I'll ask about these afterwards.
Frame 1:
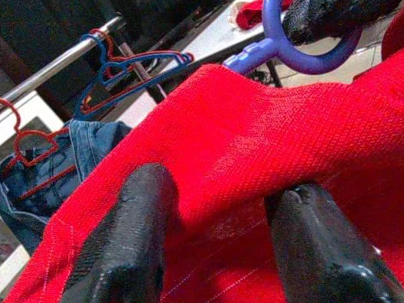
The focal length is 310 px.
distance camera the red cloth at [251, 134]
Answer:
9.2 centimeters
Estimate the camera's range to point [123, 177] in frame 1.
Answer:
10.7 centimeters
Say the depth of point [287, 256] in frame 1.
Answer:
7.5 centimeters
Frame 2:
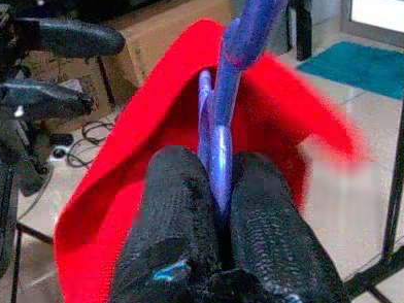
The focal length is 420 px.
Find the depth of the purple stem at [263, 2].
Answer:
6.1 centimeters
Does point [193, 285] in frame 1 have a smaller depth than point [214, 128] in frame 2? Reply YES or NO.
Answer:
NO
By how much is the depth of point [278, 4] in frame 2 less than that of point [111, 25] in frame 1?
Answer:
62.6 centimeters
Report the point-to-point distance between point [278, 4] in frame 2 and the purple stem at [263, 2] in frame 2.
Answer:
0.2 centimeters
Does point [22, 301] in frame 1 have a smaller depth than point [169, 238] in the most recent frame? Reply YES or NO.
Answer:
NO
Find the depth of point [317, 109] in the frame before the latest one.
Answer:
8.0 centimeters
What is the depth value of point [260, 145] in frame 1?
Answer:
8.7 centimeters
